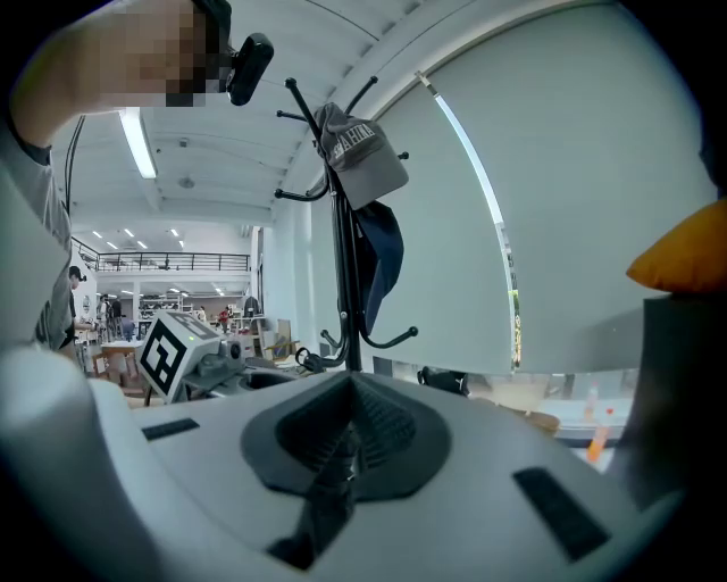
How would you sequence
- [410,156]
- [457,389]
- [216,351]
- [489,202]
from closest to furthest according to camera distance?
[216,351] → [489,202] → [457,389] → [410,156]

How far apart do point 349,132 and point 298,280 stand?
5.707ft

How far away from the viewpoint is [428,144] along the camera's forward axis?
2.473 ft

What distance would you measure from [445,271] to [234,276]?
3740mm

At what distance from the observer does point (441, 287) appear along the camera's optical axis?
77.1cm

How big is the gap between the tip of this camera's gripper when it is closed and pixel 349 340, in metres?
0.188

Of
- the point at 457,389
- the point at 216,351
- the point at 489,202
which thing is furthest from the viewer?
the point at 457,389

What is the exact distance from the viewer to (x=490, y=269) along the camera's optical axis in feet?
1.965

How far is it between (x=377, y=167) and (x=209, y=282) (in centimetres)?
394.2

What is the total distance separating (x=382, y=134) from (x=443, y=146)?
79.0 centimetres

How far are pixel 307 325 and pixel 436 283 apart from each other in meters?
1.454

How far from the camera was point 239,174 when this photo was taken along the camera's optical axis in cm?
172.7

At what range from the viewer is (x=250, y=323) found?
275.0cm

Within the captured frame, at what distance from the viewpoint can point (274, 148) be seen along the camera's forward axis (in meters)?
1.499

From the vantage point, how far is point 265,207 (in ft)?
8.462

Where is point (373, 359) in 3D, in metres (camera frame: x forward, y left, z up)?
(1.167, -0.107, -0.487)

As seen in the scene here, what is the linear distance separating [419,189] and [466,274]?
52.8cm

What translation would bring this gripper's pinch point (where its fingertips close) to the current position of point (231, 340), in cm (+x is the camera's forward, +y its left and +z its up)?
(5.9, 13.7, -0.3)

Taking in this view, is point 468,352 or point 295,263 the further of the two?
point 295,263

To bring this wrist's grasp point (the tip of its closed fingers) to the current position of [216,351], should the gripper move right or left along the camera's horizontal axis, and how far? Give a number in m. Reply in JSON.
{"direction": "left", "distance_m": 0.146}

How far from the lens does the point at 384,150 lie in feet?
0.790

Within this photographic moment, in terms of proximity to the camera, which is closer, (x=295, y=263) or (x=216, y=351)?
(x=216, y=351)

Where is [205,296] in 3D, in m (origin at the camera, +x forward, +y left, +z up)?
(2.745, 3.039, -0.097)

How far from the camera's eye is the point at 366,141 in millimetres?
223

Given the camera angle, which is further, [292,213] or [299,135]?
[292,213]

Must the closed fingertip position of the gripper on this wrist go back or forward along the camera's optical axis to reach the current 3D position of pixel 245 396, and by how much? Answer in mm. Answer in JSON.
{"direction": "back", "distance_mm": 42}

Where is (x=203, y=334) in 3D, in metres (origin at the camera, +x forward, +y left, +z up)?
(0.143, 0.163, -0.046)
